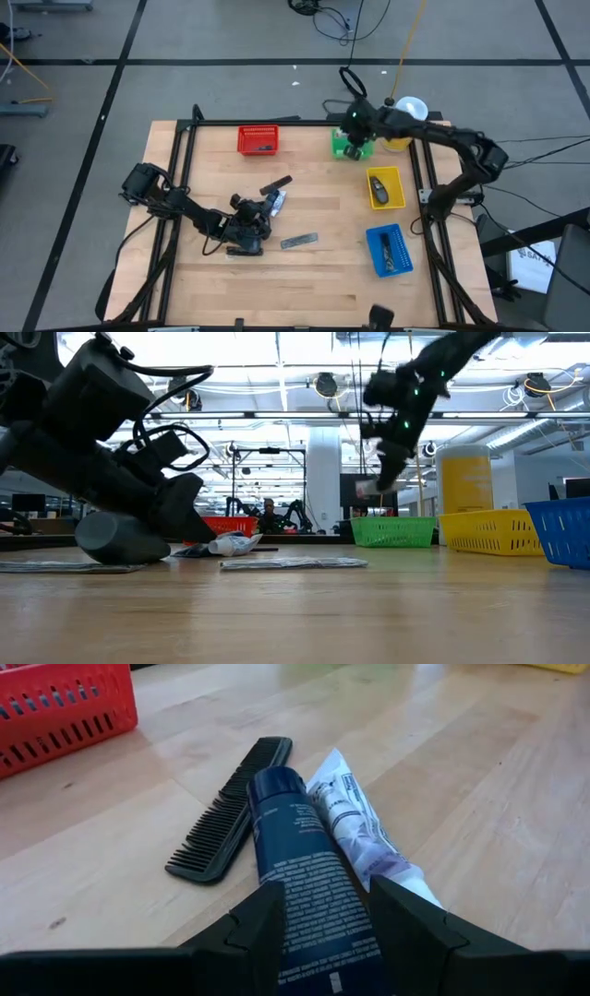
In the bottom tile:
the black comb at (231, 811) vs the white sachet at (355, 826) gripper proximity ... white sachet
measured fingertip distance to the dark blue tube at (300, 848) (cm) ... 1.8
